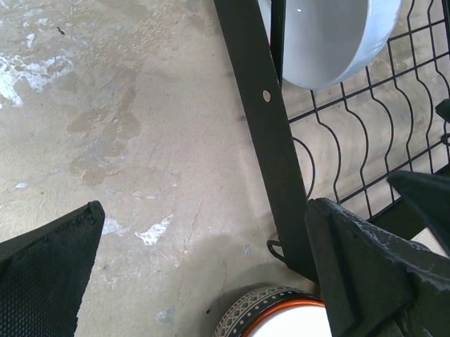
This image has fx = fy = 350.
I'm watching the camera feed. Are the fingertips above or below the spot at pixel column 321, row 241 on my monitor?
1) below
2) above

2) above

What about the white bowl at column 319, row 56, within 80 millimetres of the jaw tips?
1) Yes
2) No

2) No

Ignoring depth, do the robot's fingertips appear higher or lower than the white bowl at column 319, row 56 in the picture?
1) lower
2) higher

1) lower

